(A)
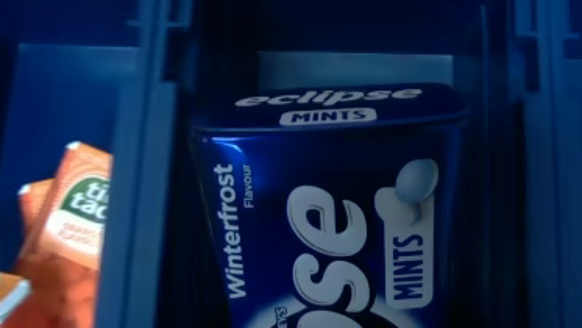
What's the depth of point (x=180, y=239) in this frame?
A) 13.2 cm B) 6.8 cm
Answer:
A
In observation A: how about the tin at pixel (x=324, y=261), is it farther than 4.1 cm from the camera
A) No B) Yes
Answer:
B
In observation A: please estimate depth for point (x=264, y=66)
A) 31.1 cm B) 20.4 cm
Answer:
B
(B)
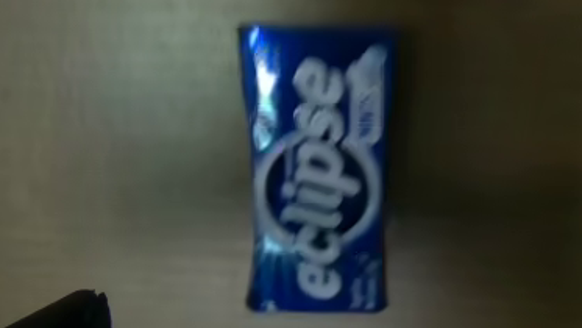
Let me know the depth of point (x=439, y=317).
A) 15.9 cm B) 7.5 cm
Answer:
A
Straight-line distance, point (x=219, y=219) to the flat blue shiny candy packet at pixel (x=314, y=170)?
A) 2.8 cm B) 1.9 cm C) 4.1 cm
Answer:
C
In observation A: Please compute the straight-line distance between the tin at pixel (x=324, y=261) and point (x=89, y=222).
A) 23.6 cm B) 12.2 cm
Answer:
B
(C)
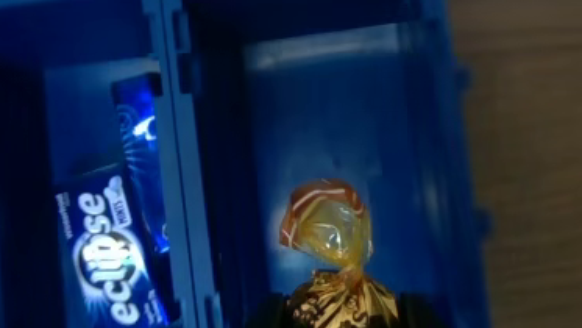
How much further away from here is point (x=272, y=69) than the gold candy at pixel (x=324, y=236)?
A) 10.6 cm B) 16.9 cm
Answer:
B
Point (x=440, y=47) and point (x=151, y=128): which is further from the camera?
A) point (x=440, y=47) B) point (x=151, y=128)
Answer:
B
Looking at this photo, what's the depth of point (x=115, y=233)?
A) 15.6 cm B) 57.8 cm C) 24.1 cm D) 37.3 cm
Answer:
C
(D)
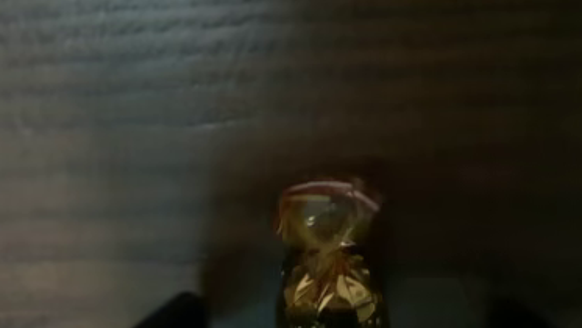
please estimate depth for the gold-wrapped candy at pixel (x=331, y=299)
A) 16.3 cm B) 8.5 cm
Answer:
B
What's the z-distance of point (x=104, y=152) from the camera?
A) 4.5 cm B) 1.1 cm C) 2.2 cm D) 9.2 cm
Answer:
D
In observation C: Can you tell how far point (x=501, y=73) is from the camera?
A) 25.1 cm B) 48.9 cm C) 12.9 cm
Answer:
A
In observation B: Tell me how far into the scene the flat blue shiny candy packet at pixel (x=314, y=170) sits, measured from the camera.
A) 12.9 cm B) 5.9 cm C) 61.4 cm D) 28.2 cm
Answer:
A
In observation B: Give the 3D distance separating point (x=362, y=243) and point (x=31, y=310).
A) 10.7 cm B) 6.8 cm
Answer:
A
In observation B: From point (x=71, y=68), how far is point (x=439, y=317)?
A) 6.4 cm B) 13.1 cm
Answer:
B
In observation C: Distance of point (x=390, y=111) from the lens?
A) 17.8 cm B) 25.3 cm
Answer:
B
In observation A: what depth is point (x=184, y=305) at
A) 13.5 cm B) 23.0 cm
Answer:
A
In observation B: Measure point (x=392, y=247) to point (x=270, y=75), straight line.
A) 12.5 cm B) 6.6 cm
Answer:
B
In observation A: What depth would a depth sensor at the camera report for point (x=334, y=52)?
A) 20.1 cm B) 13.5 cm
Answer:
A
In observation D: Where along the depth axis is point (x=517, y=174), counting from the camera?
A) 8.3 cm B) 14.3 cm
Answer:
A
